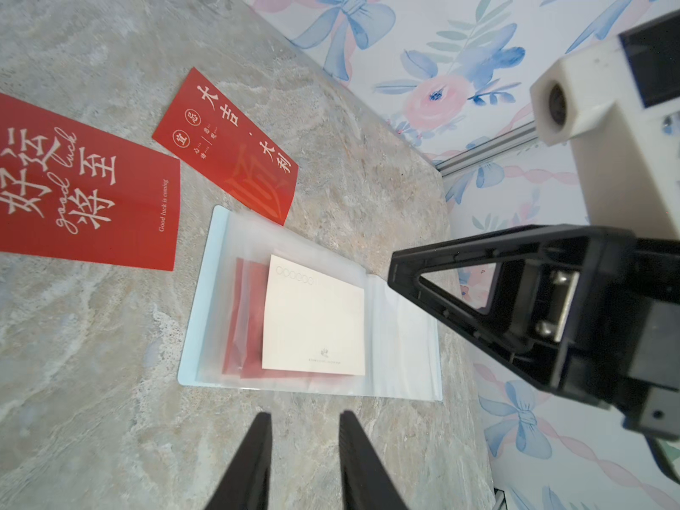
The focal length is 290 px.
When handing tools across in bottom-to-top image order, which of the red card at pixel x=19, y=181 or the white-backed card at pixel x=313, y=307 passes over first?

the white-backed card

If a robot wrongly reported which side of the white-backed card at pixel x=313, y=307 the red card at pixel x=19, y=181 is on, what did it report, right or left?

right

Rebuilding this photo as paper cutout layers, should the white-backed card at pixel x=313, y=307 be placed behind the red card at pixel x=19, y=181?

yes

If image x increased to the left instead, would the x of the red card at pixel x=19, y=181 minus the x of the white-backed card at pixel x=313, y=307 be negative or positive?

positive

